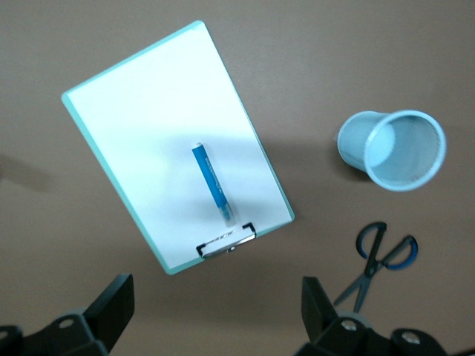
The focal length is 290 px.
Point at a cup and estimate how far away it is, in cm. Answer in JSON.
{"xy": [399, 146], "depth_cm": 38.8}
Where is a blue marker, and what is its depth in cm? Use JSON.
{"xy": [198, 151], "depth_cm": 39.8}
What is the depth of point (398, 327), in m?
0.482
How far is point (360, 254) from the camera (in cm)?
44.8
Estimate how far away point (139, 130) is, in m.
0.406
